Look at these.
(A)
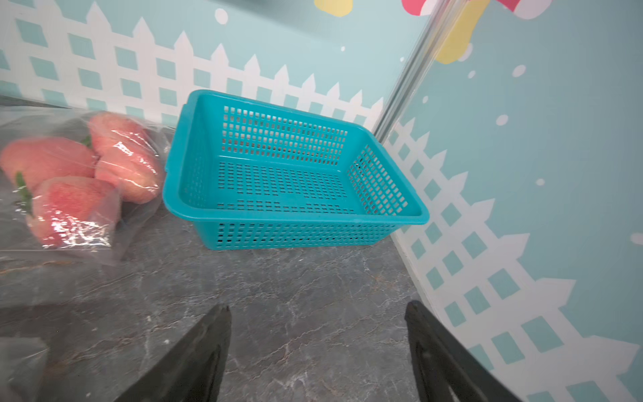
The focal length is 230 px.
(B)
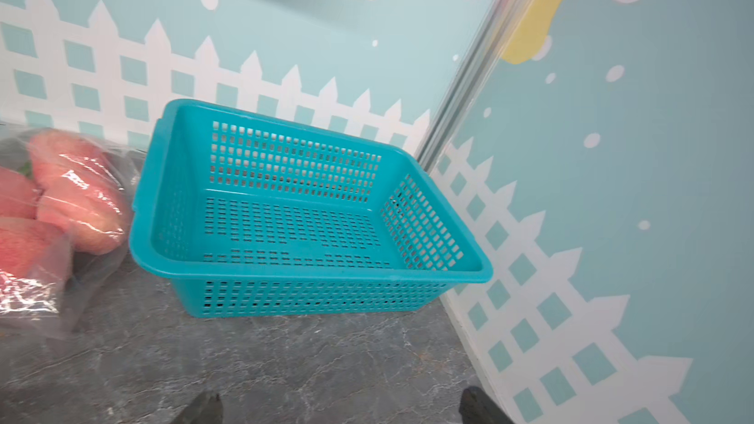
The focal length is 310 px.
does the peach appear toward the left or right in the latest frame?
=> left
